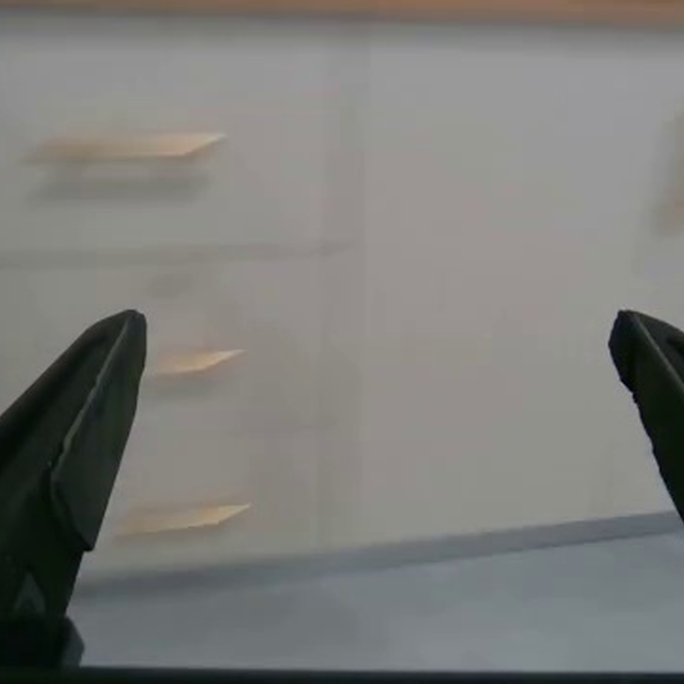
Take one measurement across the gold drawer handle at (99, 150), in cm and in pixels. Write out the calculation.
Actual span: about 15.7 cm
Endpoints: (31, 154), (213, 144)
Span in the image = sqrt((213 - 31)^2 + (154 - 144)^2) = 182 px
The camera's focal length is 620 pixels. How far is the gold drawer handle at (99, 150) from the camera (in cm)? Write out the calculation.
Depth = focal length * actual span / span in the image = 620 * 15.7 / 182 = 53.5 cm
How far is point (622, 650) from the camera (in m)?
0.802
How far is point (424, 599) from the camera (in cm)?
85.6
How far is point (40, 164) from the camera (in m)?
0.540
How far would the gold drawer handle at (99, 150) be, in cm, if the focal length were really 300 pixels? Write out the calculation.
Depth = focal length * actual span / span in the image = 300 * 15.7 / 182 = 25.9 cm
